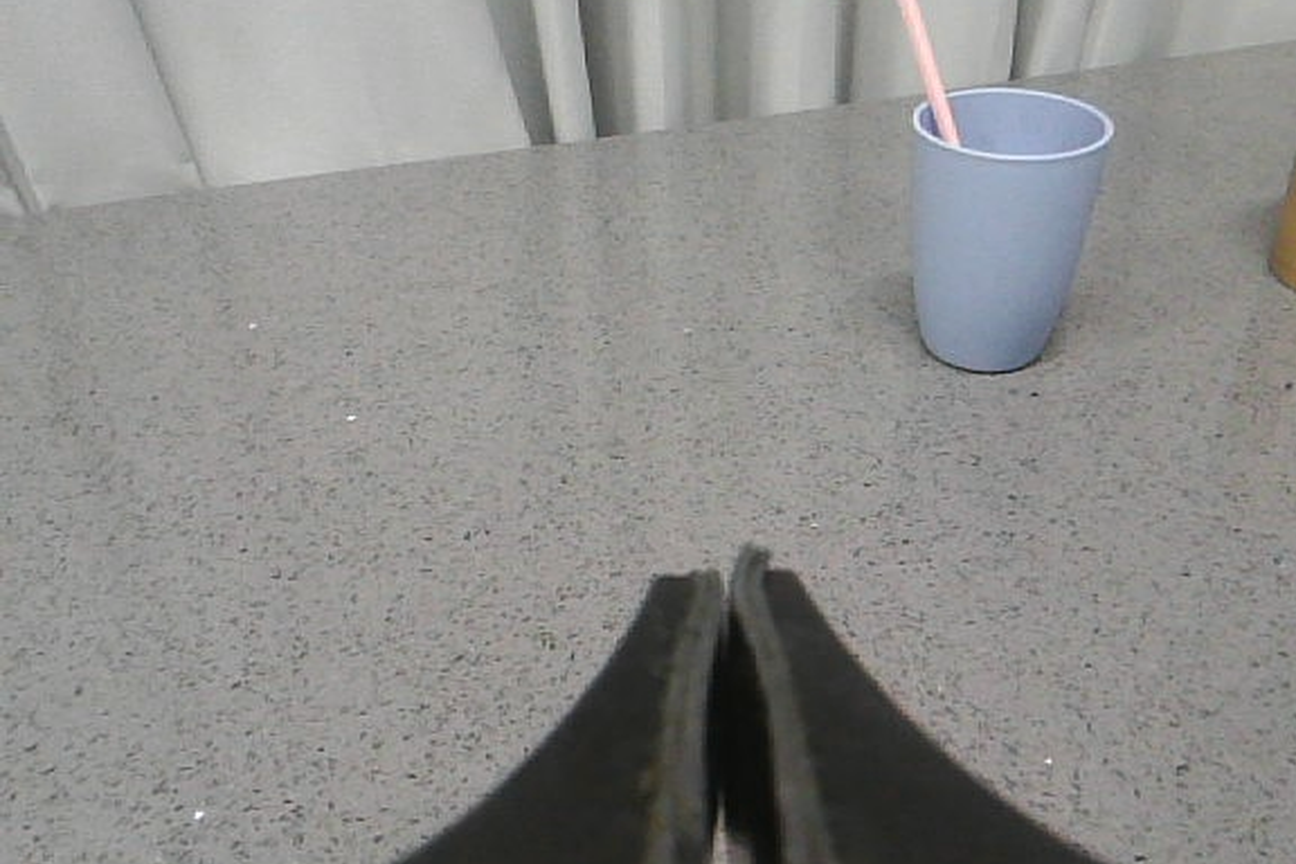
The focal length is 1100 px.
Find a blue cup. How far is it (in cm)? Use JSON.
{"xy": [1002, 203], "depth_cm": 42.5}
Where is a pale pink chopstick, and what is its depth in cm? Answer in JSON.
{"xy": [912, 10], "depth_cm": 45.1}
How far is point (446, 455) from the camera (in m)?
0.442
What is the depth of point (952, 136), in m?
0.464
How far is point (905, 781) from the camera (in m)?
0.076
